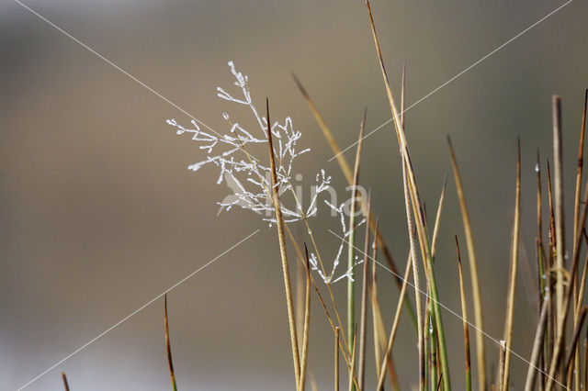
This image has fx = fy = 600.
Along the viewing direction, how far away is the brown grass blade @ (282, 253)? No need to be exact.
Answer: 22 centimeters
